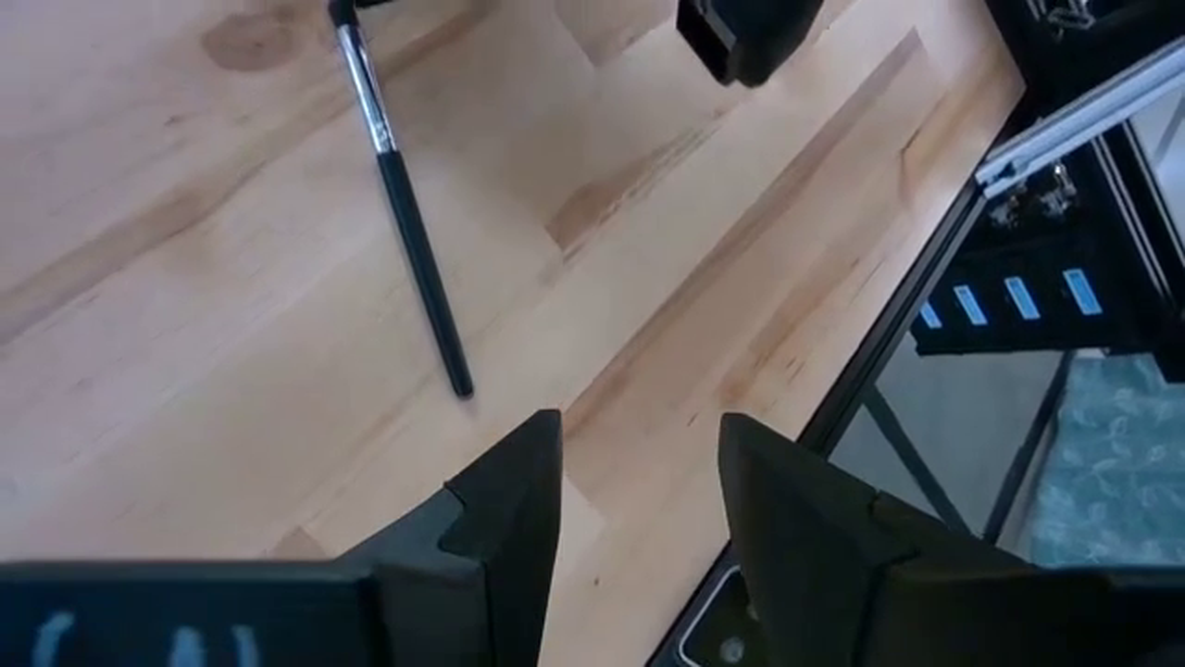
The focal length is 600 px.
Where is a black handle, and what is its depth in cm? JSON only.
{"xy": [397, 182], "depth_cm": 19.2}
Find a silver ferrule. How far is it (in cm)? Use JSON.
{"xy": [352, 43], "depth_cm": 18.9}
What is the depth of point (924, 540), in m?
0.06
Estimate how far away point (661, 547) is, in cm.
23.7
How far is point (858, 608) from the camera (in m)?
0.06
